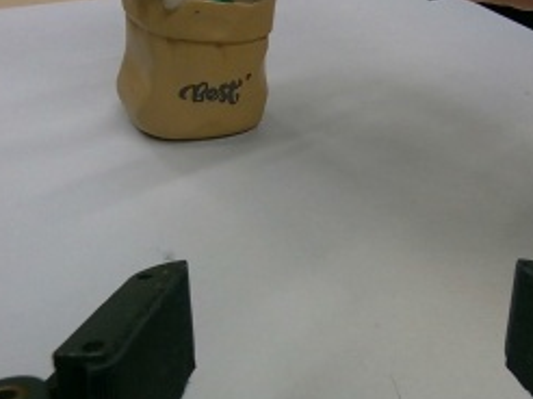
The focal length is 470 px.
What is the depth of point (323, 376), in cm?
17.9
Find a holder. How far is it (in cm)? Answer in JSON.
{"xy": [193, 79], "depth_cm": 23.6}
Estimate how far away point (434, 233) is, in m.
0.250
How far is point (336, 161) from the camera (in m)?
0.280
